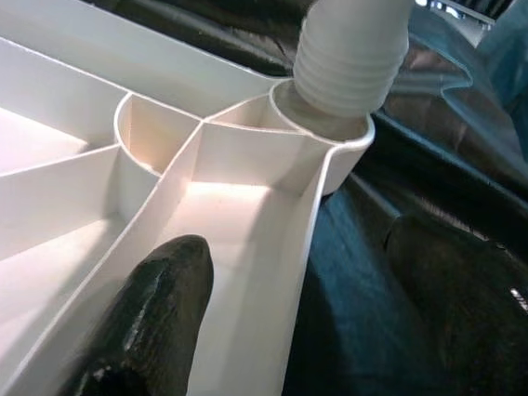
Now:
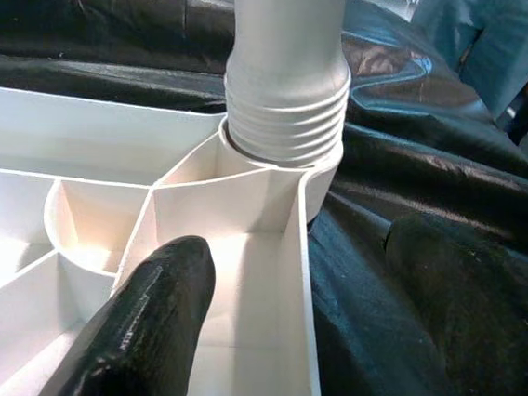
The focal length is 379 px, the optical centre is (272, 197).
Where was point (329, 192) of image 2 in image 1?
[351, 173]
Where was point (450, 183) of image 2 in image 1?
[463, 194]
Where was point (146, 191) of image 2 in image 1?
[198, 121]
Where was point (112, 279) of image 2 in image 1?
[156, 179]
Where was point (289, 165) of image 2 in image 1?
[322, 135]
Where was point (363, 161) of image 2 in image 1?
[388, 152]
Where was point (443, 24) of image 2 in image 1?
[508, 57]
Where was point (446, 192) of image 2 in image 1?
[457, 201]
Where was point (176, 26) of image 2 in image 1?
out of view
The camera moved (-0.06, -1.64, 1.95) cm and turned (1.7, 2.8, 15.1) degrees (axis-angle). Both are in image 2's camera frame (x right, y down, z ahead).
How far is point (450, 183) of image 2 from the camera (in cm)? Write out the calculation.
In image 1: (463, 194)
Lens distortion: small
Corrected for the turn = (463, 194) rotated by (-1.7, -2.8, -15.1) degrees = (435, 159)
Disparity in y = 159 - 183 = -24 px
Pixels from centre = 159 - 197 = -38 px
Depth = (focal length * move down - pixels from centre * move ahead) / disparity = (379 * (-1.64) - (-38) * 1.95) / (-24) = (-621.56 - (-74.1)) / (-24) = -547.46 / (-24) = 22.8 cm
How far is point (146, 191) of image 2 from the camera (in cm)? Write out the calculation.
In image 1: (198, 121)
Lens distortion: small
Corrected for the turn = (198, 121) rotated by (-1.7, -2.8, -15.1) degrees = (163, 156)
Disparity in y = 156 - 191 = -35 px
Pixels from centre = 156 - 197 = -41 px
Depth = (focal length * move down - pixels from centre * move ahead) / disparity = (379 * (-1.64) - (-41) * 1.95) / (-35) = (-621.56 - (-79.95)) / (-35) = -541.61 / (-35) = 15.5 cm
